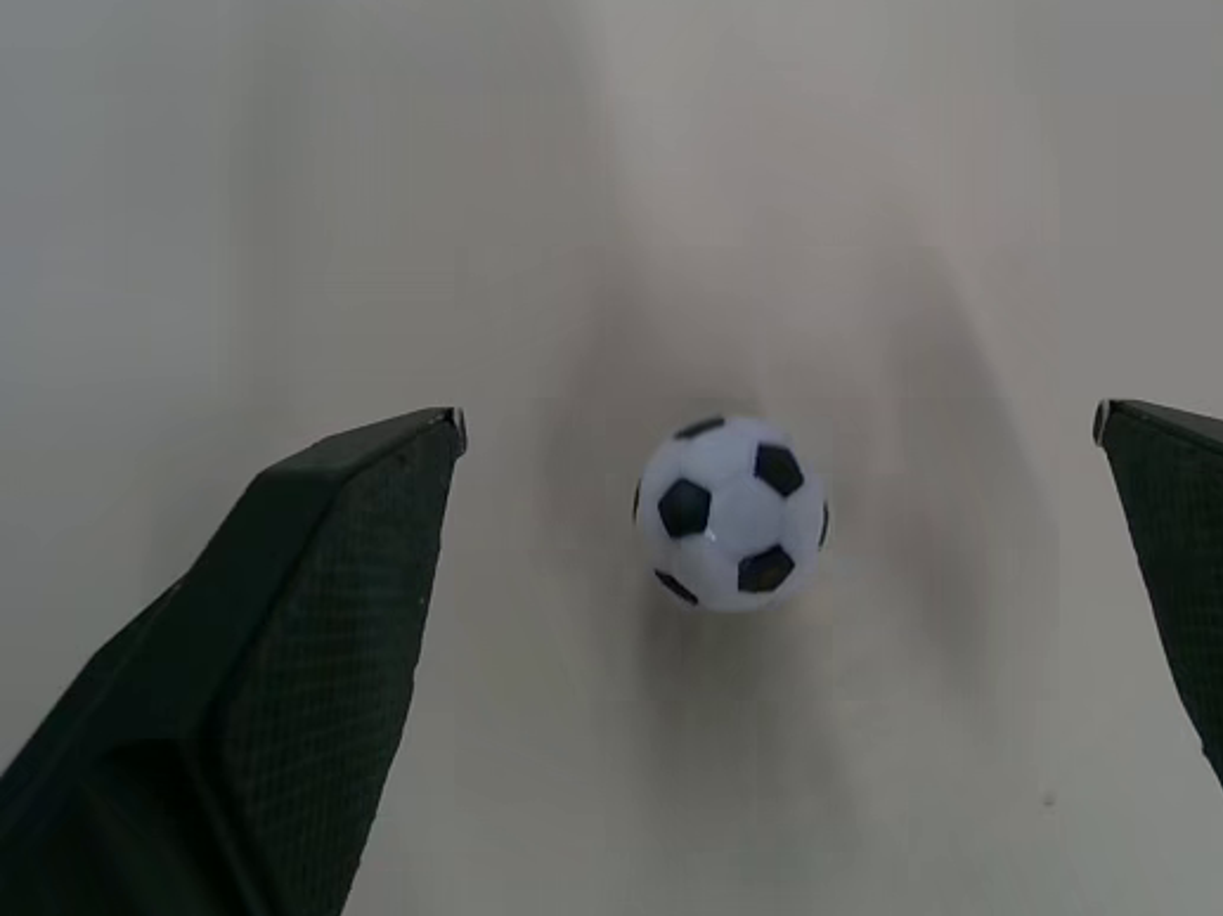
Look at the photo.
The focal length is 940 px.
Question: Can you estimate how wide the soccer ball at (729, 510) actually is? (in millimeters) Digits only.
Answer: 24

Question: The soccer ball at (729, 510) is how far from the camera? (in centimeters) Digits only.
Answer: 11.6

